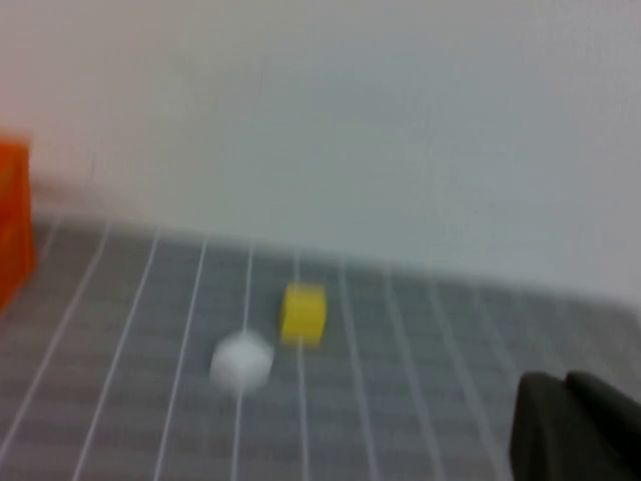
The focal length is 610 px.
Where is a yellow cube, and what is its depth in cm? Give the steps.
Pixel: (303, 315)
Opposite edges: (281, 313), (325, 316)
Size in pixels = sqrt((325 - 281)^2 + (316 - 313)^2) = 44 px
Physical size ≈ 3.8 cm
Depth = focal length * physical size / size in pixels = 610 * 3.8 / 44 = 52.7 cm
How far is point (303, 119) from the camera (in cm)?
58.8
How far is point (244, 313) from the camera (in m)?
0.561
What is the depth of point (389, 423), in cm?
47.6
